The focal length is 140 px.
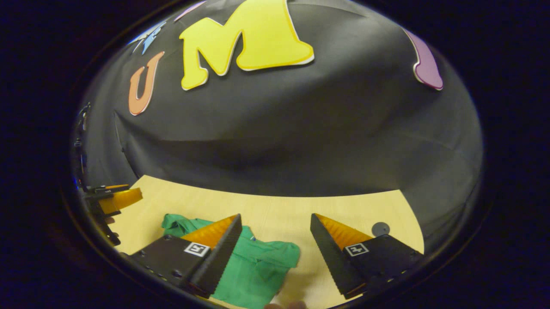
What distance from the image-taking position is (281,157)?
32.9 cm

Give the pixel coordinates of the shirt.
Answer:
(257, 265)

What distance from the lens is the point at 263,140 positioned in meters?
0.307

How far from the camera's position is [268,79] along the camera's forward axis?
0.218 metres

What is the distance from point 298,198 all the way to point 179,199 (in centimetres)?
37.5

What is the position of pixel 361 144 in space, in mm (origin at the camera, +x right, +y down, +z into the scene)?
(185, -34, 260)

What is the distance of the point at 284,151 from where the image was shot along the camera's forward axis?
1.035ft

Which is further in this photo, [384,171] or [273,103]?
[384,171]

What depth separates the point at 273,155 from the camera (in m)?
0.329

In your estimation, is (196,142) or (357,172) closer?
(357,172)

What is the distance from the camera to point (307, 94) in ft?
0.730

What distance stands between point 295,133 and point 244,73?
7.04 inches

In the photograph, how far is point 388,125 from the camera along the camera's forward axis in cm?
21.2

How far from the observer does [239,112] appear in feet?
0.900

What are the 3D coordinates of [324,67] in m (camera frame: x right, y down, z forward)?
(0.083, -0.179, 0.178)

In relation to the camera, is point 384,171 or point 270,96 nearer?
point 270,96

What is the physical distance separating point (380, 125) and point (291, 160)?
8.93 inches

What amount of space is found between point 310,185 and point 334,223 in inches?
10.32
